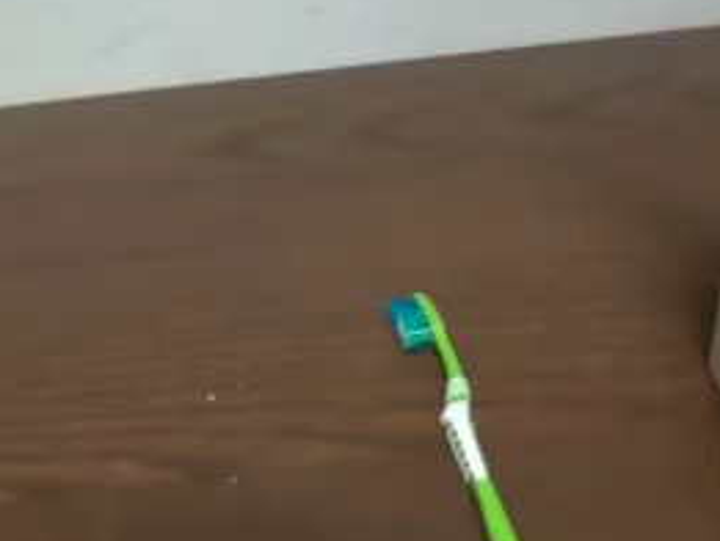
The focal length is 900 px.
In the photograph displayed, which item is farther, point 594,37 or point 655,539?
point 594,37

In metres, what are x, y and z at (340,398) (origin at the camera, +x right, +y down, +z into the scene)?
(-0.008, 0.050, 0.357)

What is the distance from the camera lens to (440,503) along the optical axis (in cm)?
31.2

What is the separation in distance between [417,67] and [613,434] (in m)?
0.34

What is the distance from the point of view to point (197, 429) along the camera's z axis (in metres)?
0.35

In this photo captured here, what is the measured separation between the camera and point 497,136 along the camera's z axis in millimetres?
519

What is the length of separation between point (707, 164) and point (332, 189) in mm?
201

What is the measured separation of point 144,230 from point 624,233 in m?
0.24

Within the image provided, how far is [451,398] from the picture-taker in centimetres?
34.4

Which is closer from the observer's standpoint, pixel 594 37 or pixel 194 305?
pixel 194 305

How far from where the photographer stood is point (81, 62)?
0.60 meters

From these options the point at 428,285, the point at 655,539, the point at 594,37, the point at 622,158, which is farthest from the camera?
the point at 594,37

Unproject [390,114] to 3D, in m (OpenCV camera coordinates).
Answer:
(0.019, -0.097, 0.554)

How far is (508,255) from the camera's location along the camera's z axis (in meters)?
0.42

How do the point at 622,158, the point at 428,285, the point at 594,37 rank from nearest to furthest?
the point at 428,285 < the point at 622,158 < the point at 594,37

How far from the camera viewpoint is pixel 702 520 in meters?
0.30

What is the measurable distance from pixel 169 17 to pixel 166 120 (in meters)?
0.07

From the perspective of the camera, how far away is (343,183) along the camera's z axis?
19.25 inches

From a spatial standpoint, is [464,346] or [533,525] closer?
[533,525]

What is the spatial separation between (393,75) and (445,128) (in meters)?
0.09

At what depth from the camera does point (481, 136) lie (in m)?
0.52

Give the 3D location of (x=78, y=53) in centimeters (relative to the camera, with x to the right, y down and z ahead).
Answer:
(-18.9, -14.6, 59.4)

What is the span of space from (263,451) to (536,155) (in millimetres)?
246
